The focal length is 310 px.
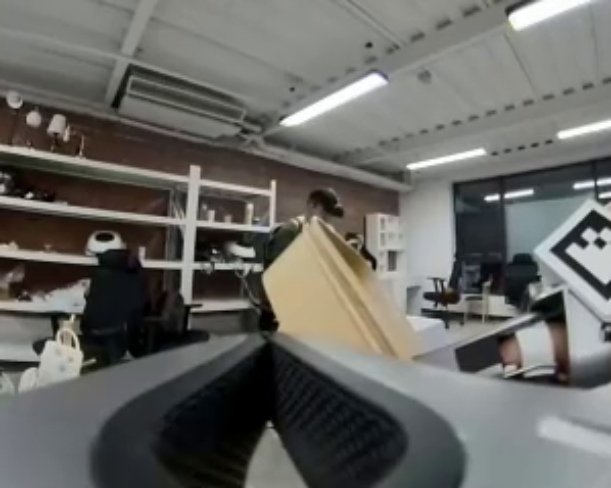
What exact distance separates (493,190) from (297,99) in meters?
4.229

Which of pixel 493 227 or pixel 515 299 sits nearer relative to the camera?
pixel 515 299

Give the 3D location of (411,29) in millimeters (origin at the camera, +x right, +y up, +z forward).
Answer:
(868, 1589, 1973)

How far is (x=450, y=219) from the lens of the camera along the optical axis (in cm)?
568.9

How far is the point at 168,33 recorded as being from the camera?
190.9 cm

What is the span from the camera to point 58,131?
194.3 cm

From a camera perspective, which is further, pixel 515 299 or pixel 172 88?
pixel 515 299

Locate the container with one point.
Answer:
(330,284)

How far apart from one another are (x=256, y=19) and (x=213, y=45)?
0.499m

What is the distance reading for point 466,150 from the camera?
4.028 metres

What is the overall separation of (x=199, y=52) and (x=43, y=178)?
195.5 cm

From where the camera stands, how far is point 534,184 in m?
4.789

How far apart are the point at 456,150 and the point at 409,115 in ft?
4.054

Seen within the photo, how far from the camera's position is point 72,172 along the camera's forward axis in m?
2.366

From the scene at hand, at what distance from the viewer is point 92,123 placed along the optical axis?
2582mm

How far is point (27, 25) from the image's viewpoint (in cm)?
145.5

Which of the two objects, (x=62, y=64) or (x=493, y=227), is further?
(x=493, y=227)

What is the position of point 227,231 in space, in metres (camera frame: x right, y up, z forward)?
(-0.884, 0.129, 3.457)
